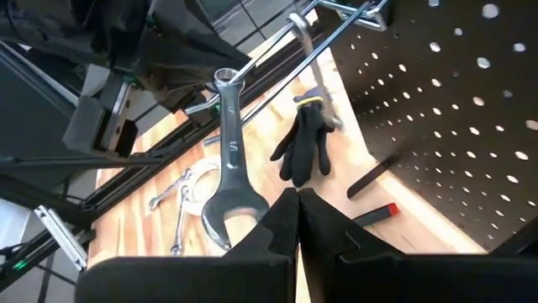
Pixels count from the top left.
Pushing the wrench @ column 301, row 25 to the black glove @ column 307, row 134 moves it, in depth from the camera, farther
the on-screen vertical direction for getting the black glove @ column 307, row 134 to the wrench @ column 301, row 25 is up
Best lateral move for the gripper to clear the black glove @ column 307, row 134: left.
